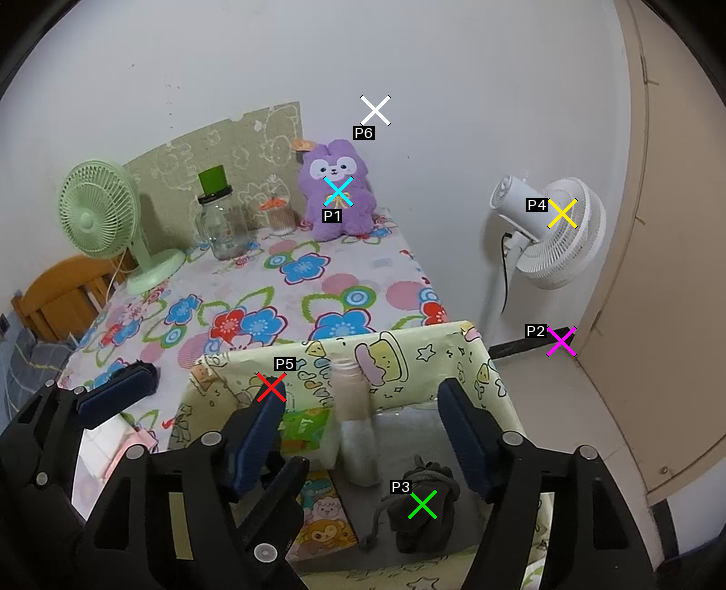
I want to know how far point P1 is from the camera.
It's 0.482 m away.

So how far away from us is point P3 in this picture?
It's roughly 0.122 m from the lens.

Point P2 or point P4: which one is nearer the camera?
The nearer one is point P4.

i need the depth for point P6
Roughly 0.490 m.

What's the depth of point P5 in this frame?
Close to 0.106 m.

